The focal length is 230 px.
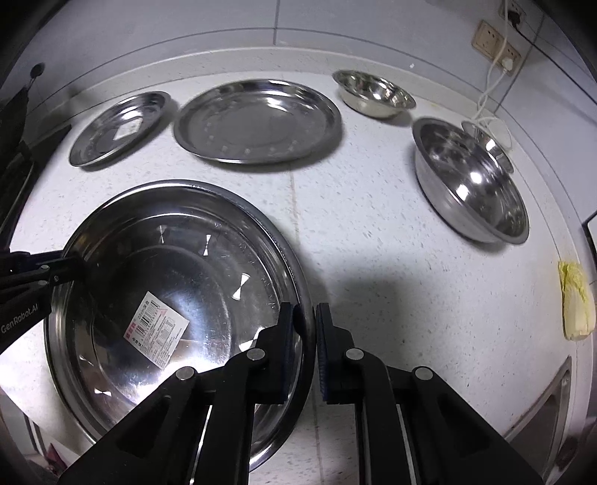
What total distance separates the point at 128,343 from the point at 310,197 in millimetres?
172

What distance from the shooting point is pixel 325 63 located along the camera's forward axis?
1.067 ft

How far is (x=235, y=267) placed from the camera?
0.14m

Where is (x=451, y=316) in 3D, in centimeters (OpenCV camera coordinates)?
(12.6, 5.3, 15.5)

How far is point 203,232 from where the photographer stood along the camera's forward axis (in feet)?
0.47

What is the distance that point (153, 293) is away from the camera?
125 mm

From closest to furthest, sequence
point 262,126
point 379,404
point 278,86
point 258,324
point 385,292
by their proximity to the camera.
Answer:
point 379,404 → point 258,324 → point 385,292 → point 262,126 → point 278,86

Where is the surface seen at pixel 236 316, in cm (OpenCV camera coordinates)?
(-3.7, 3.7, 12.5)

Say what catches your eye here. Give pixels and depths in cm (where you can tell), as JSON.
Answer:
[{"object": "white cable", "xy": [484, 97]}, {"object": "wall socket", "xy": [496, 46]}, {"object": "barcode sticker", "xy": [156, 328], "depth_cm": 11.5}, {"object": "wide plate", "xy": [257, 119], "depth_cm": 22.4}, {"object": "white speckled counter", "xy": [372, 242], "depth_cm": 17.3}, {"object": "large bowl", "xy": [473, 178], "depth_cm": 22.5}]

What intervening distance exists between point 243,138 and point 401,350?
0.765 ft

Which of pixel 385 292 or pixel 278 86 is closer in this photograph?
pixel 385 292

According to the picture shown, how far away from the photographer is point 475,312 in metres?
0.16

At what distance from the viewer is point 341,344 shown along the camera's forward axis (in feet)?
0.26

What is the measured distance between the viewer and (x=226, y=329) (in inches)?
4.80

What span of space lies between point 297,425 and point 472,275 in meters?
0.20

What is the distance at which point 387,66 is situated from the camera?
33.4cm

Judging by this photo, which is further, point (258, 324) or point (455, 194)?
point (455, 194)

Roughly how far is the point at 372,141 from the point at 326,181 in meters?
0.10
